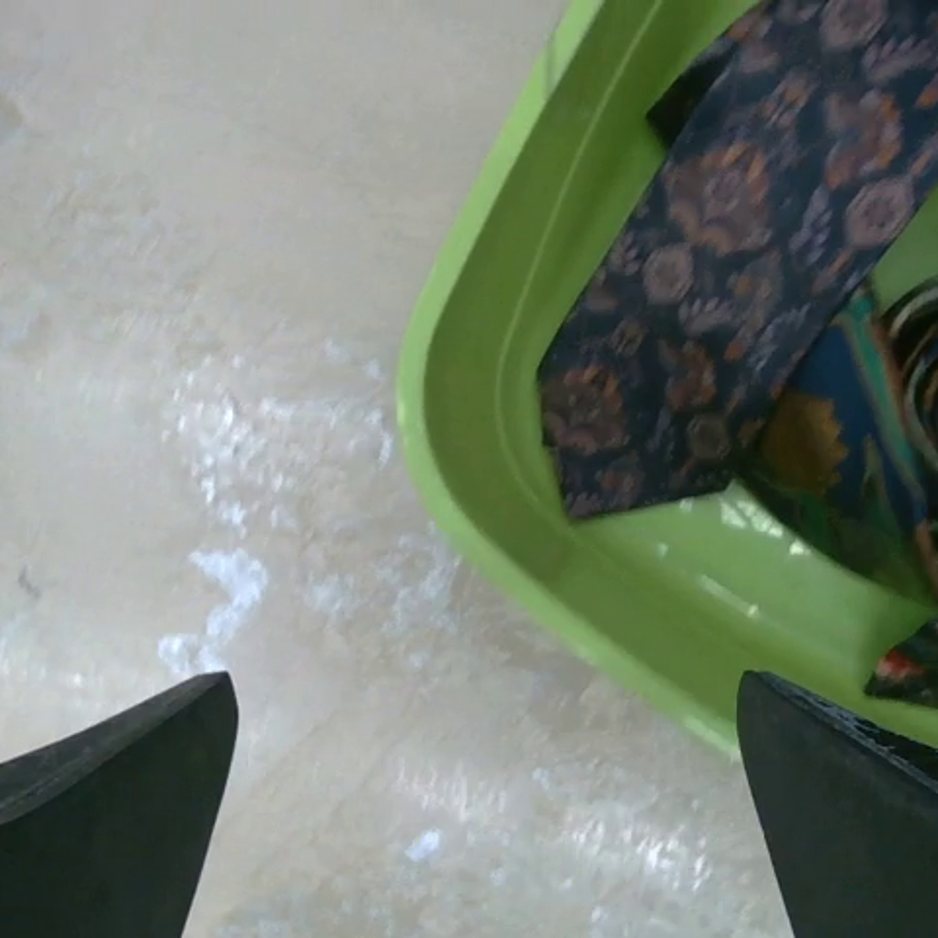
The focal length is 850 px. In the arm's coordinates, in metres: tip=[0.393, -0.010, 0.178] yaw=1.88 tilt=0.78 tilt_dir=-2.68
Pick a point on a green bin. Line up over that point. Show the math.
Green bin: pixel (477, 430)
Spot straight below the gripper: (531, 624)
Gap right in the picture ≈ -0.021 m
Gap up in the picture ≈ 0.057 m
Picture right, in the arm's axes = (cos(yaw), sin(yaw)) = (cos(1.88), sin(1.88)) = (-0.304, 0.953)
Picture up, in the arm's axes = (-sin(yaw), cos(yaw)) = (-0.953, -0.304)
Move = gap right * picture right + gap up * picture up = -0.021 * (-0.304, 0.953) + 0.057 * (-0.953, -0.304) = (-0.048, -0.037) m
Target = tip + move = (0.393, -0.010) + (-0.048, -0.037) = (0.345, -0.047) m
Distance to move = sqrt((-0.048)^2 + (-0.037)^2) = 0.061 m
Lined up before the move (within 0.02 m)? 0.061 >= 0.02, so no
